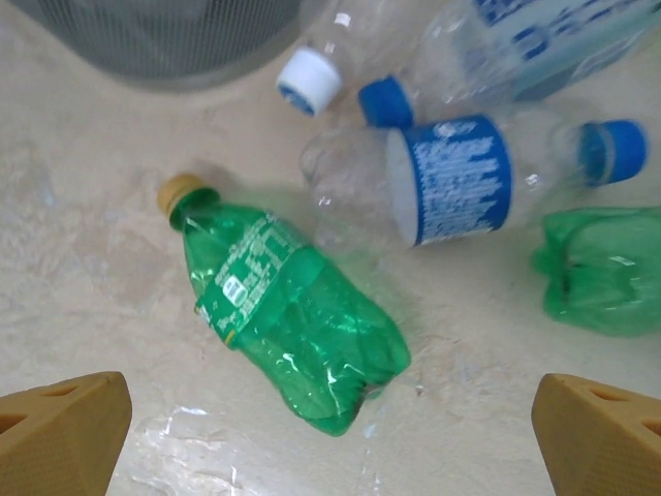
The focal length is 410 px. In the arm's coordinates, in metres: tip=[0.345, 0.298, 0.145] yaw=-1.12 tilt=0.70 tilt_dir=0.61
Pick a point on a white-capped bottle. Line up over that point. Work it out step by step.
White-capped bottle: pixel (309, 81)
Spot straight below the gripper: (357, 368)
Offset right in the image ≈ -0.022 m
Offset up in the image ≈ 0.140 m
Image right, in the arm's axes = (cos(yaw), sin(yaw)) = (cos(-1.12), sin(-1.12)) = (0.436, -0.900)
Image up, in the arm's axes = (-sin(yaw), cos(yaw)) = (0.900, 0.436)
Move = offset right × image right + offset up × image up = -0.022 × (0.436, -0.900) + 0.140 × (0.900, 0.436) = (0.116, 0.081) m
Target = tip + move = (0.345, 0.298) + (0.116, 0.081) = (0.461, 0.379) m
Distance to move = √(0.116² + 0.081²) = 0.141 m
Lined up before moving (within 0.02 m)? 0.141 ≥ 0.02, so no
